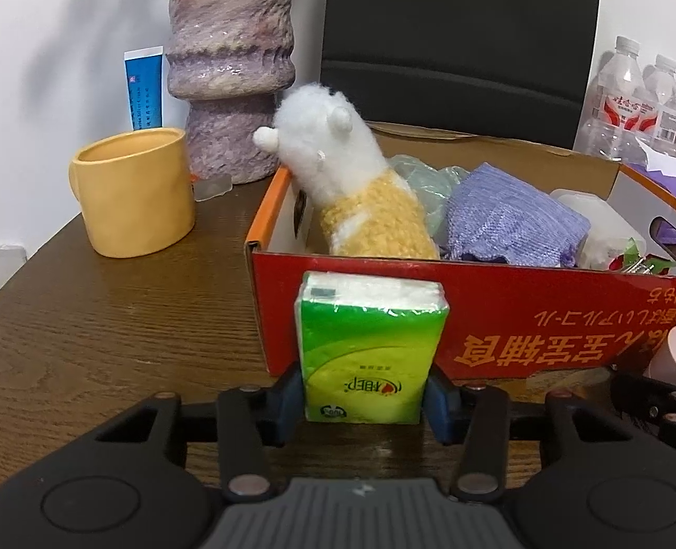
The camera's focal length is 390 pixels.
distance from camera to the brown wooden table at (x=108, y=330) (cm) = 20.2
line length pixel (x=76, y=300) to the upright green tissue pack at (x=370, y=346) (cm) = 21.1
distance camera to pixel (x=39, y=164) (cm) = 49.0
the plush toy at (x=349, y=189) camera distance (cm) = 20.4
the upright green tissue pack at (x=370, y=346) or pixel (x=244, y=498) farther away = upright green tissue pack at (x=370, y=346)
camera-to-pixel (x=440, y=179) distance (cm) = 27.9
